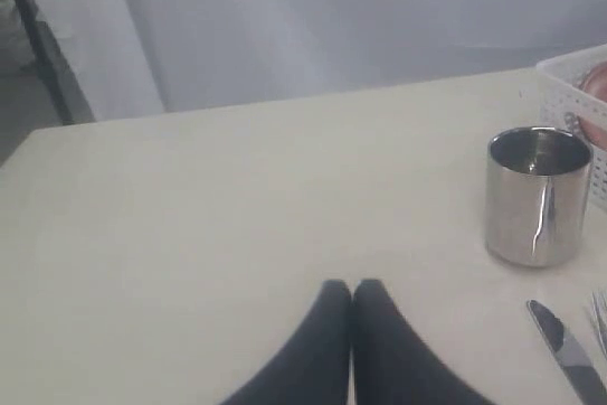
breadth of the cup near (538, 163) = 61 millimetres
nearest to cam (the knife near (565, 347)|the cup near (538, 163)) = the knife
real length of the cup near (538, 163) = 95 millimetres
